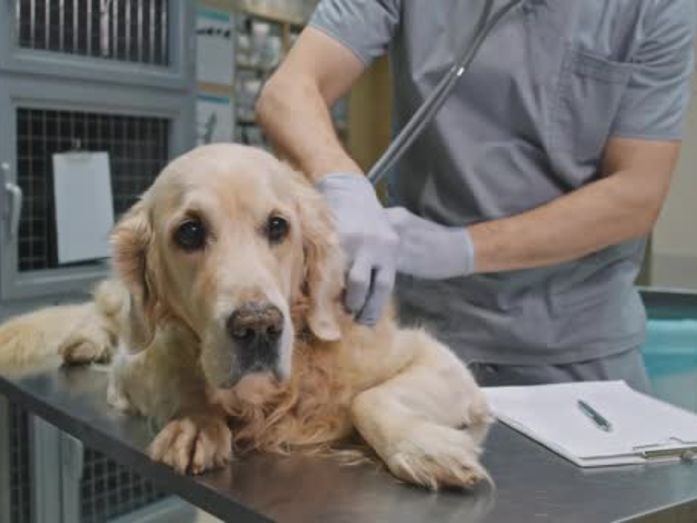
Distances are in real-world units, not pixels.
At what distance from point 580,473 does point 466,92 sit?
0.74 meters

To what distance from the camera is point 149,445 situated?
0.97m

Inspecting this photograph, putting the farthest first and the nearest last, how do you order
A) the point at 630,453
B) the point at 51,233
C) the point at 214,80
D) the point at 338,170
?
the point at 214,80 → the point at 51,233 → the point at 338,170 → the point at 630,453

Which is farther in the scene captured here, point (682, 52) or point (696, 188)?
point (696, 188)

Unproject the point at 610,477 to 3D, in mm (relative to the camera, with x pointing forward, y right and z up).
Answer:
(879, 259, -214)

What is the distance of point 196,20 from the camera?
2.86m

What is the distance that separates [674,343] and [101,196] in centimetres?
175

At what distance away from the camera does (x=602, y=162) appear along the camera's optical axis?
4.84 ft

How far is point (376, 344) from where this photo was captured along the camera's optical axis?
3.44 feet

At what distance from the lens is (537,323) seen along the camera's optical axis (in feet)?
4.71

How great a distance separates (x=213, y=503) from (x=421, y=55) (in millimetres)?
887

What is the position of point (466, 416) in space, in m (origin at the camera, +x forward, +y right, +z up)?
(1.05, 0.14, -0.18)

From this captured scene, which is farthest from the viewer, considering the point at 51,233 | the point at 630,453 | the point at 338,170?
the point at 51,233

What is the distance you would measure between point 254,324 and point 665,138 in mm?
849

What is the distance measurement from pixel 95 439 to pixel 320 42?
2.52ft

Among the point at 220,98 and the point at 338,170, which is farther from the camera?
the point at 220,98

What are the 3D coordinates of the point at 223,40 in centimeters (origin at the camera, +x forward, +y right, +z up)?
(320, -45, 80)

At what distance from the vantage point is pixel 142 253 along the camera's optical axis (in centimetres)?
104

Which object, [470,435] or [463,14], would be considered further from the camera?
[463,14]

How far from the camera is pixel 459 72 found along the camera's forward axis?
1.32 m

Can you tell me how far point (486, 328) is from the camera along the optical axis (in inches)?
56.4

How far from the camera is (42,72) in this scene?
7.39 feet

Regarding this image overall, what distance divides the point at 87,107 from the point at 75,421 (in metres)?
1.52
